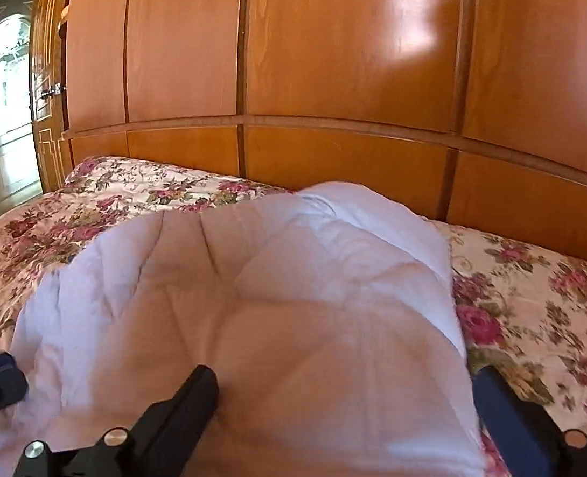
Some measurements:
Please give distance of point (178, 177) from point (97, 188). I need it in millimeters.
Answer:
approximately 226 millimeters
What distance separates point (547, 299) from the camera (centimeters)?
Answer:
approximately 29.1 centimeters
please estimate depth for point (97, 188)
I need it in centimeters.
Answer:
approximately 69.8 centimeters
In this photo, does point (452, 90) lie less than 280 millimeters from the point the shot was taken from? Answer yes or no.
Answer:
no
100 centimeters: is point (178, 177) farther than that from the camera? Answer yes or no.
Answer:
no
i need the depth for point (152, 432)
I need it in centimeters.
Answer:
approximately 7.0 centimeters
